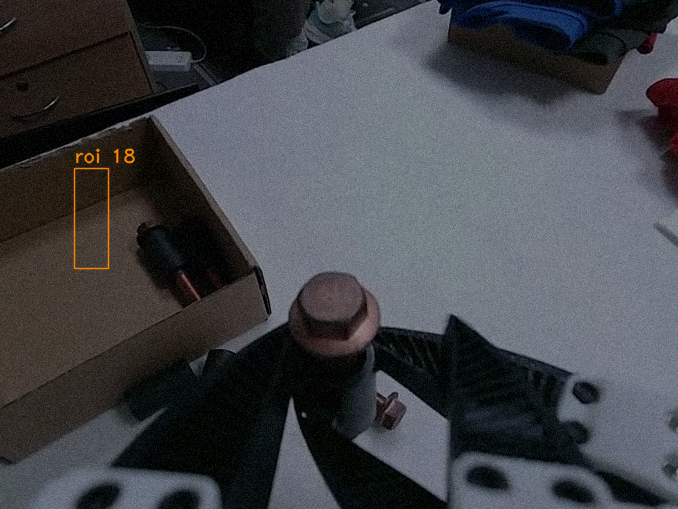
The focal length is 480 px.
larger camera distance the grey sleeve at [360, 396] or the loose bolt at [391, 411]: loose bolt
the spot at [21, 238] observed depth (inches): 12.8
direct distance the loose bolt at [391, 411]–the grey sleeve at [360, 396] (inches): 4.6
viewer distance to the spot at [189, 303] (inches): 11.5
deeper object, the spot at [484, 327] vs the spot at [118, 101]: spot at [118, 101]
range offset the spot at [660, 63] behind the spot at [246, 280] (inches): 7.7
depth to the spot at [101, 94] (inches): 44.0
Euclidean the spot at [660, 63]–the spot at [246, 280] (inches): 17.4
